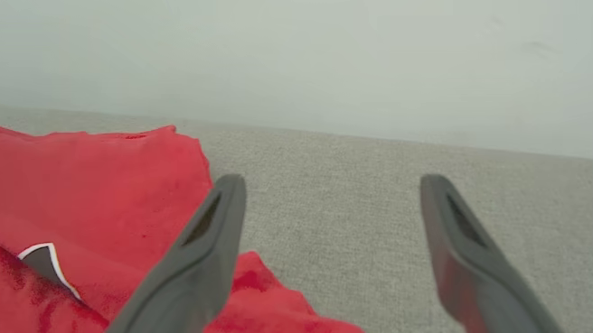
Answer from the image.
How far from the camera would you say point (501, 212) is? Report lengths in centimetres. Around 32.2 centimetres.
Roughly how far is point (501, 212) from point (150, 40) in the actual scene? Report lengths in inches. Around 20.7 inches.
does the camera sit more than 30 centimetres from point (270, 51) Yep.
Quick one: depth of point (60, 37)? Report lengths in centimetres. Around 67.6 centimetres.
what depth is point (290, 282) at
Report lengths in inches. Around 10.5 inches.
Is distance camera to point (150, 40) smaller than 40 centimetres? Nope.
